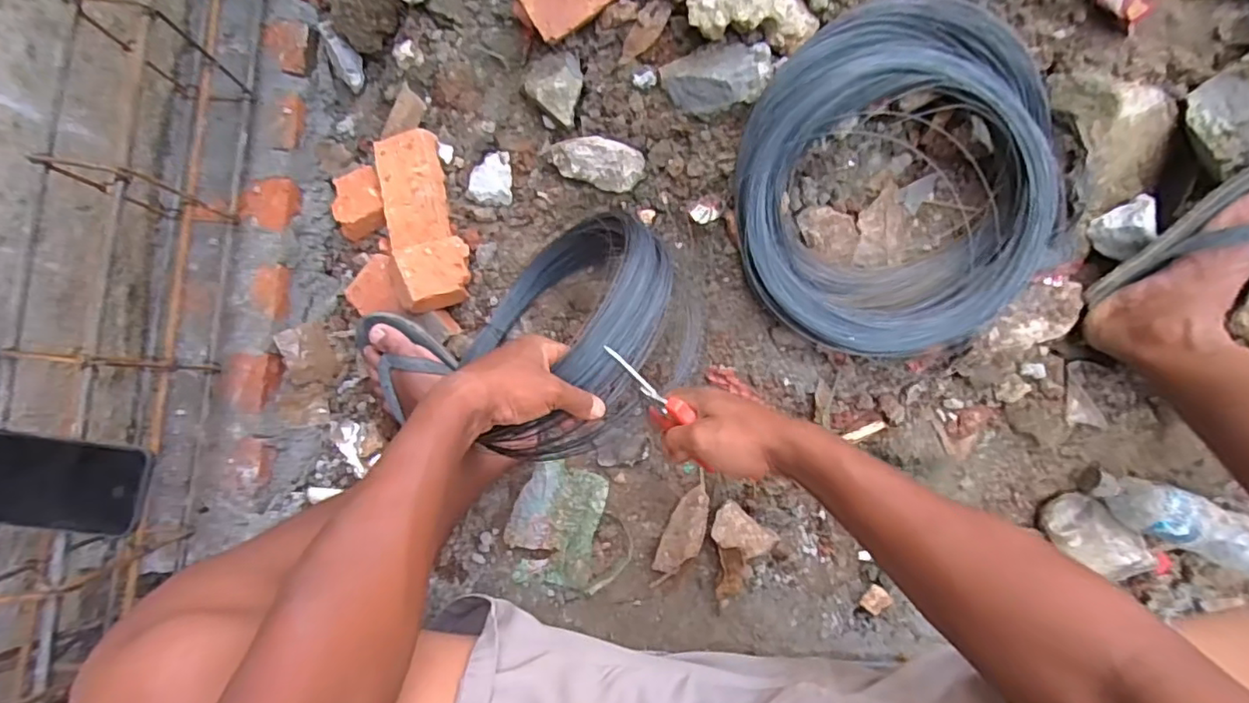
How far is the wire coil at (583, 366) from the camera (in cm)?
66.2
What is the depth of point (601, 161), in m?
0.72
